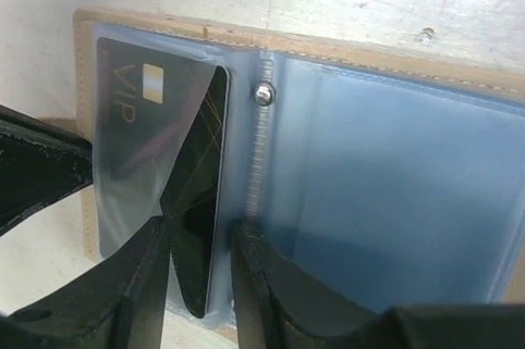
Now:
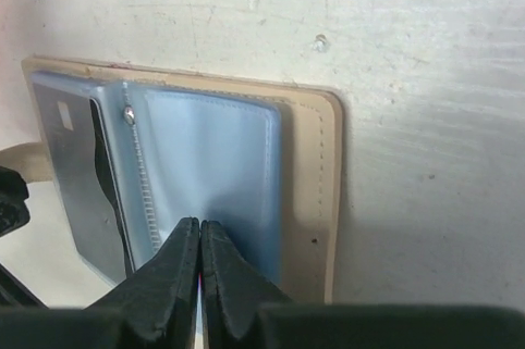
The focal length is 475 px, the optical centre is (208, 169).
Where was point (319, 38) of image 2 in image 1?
[426, 31]
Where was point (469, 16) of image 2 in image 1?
out of view
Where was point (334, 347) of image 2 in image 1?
on the gripper
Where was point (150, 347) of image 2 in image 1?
on the gripper
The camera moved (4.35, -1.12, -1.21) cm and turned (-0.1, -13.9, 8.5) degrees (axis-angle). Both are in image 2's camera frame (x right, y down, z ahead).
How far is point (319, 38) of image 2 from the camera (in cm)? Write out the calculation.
Same point in image 1: (426, 31)
Lens distortion: small
With the camera's turn undone = (426, 31) rotated by (0.1, 13.9, -8.5) degrees = (558, -36)
Parallax in x = 558 − 319 = 239 px
Pixels from centre = 558 − 208 = 350 px
Depth = (focal length × move right − pixels from centre × move ahead) ÷ parallax = (475 × 4.35 − 350 × (-1.21)) ÷ 239 = (2066.25 − (-423.5)) ÷ 239 = 2489.75 ÷ 239 = 10.4 cm
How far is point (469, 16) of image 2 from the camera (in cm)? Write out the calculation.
Same point in image 1: out of view, so can't triangulate
Estimated depth ≈ 8.1 cm
